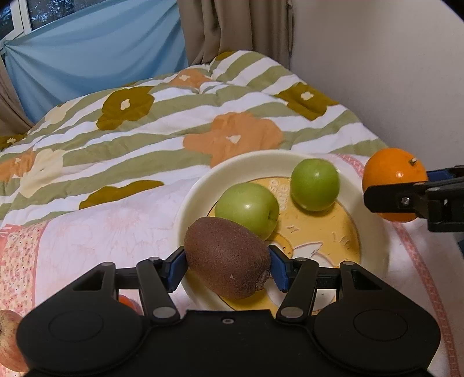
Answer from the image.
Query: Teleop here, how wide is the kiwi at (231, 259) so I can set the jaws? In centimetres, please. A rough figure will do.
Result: 6 centimetres
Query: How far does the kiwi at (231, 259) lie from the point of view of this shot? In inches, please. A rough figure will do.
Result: 5 inches
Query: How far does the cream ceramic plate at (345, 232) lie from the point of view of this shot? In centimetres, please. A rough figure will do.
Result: 20 centimetres
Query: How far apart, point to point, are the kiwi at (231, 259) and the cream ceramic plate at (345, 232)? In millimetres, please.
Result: 140 millimetres
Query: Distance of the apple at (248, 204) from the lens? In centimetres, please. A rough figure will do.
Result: 17 centimetres
